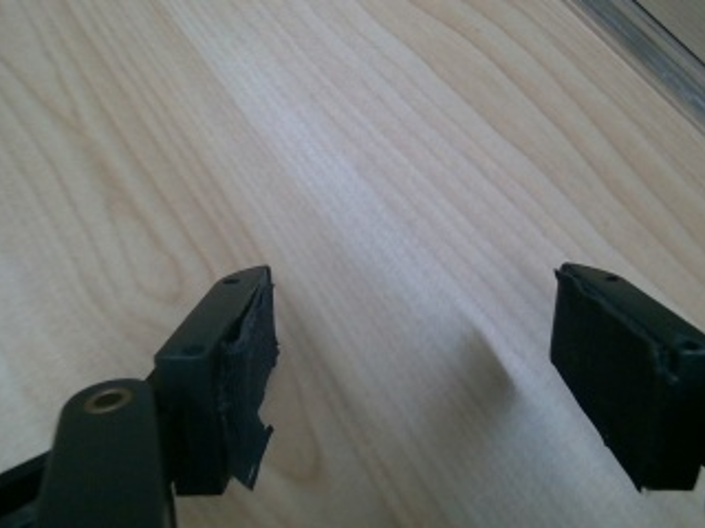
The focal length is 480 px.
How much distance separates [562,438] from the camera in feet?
0.362

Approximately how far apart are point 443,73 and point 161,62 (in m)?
0.082

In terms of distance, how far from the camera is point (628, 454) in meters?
0.070

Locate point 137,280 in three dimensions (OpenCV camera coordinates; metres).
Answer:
(-0.049, 0.004, 0.112)

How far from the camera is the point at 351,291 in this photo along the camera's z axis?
11.7cm

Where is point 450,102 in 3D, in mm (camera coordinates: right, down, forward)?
(30, -49, 142)

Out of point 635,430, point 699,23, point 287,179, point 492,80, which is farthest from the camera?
point 699,23

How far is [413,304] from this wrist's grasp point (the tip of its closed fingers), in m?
0.007

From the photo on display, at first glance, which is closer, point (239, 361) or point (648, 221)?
point (239, 361)

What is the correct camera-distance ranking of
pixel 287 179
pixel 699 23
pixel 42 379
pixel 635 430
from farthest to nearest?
1. pixel 699 23
2. pixel 287 179
3. pixel 42 379
4. pixel 635 430

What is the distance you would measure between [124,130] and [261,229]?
0.044 m

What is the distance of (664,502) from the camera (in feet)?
0.354

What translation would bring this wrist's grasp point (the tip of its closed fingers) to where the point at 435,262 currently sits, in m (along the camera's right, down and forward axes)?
(0.007, -0.007, 0.011)

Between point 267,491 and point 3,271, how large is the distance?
0.248 feet

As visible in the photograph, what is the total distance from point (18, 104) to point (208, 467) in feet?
0.361

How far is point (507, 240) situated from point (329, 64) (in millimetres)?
73

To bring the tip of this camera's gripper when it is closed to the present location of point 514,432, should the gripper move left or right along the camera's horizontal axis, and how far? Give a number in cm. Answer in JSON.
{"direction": "right", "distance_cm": 2.4}

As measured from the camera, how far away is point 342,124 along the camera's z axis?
0.134m

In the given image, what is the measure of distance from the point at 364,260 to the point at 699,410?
76 millimetres

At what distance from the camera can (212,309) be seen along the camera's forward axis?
76mm

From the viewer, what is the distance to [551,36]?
0.158 metres

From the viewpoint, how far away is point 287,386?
10.8cm

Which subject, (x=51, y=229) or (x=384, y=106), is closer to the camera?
(x=51, y=229)

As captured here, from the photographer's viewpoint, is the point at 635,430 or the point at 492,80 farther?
the point at 492,80

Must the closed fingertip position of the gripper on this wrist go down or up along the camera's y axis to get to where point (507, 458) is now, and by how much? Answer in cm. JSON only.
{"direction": "down", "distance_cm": 3.8}

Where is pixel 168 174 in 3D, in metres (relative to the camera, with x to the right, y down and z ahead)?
(-0.046, -0.022, 0.122)

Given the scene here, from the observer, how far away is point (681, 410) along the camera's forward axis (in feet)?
0.206
